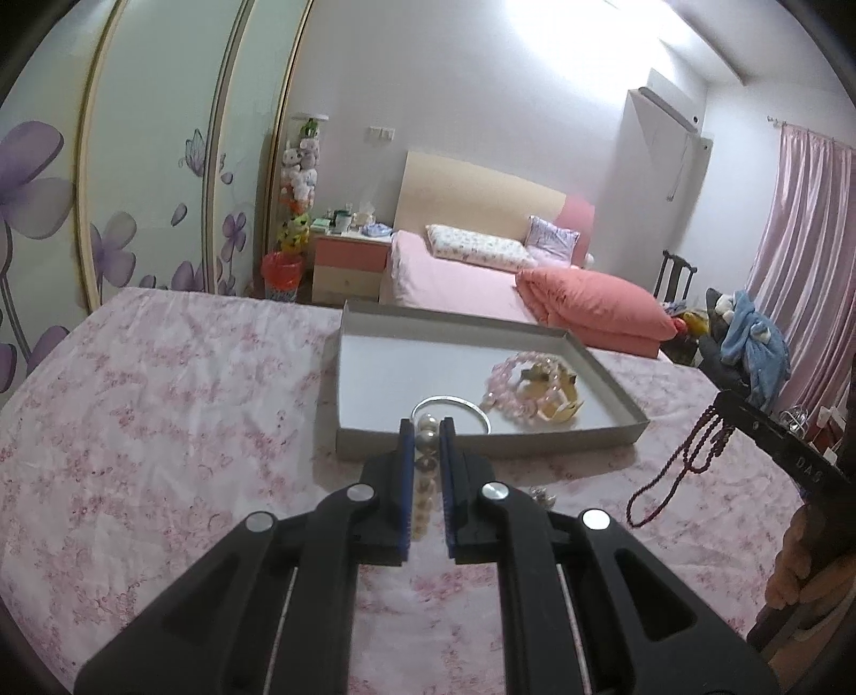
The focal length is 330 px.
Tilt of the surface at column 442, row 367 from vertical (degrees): 90 degrees
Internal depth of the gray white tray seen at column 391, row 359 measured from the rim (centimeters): 3 centimeters
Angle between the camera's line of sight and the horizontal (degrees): 30 degrees
